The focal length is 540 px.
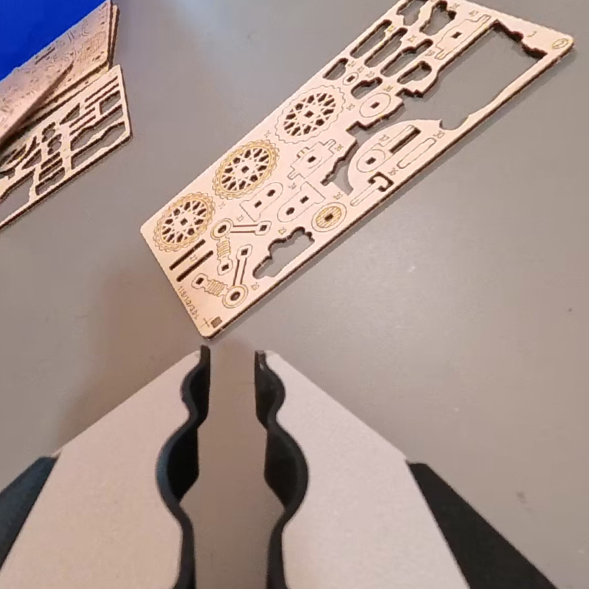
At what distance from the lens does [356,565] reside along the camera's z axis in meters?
0.07

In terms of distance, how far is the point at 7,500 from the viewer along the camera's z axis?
76 mm

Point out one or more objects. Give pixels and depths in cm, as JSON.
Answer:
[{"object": "half-emptied parts sheet", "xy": [352, 167], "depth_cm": 23.4}]

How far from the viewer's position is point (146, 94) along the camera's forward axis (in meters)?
0.35

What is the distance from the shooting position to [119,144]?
0.33 metres

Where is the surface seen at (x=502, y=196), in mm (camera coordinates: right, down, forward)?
(67, -29, 196)

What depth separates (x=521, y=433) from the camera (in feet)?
0.48

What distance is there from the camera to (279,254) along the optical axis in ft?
0.74

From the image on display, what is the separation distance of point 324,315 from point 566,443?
8.6 cm

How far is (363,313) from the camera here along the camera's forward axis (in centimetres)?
19.1

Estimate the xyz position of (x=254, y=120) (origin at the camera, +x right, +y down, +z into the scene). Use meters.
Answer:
(-0.022, -0.080, 0.286)

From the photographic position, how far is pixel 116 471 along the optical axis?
0.08m
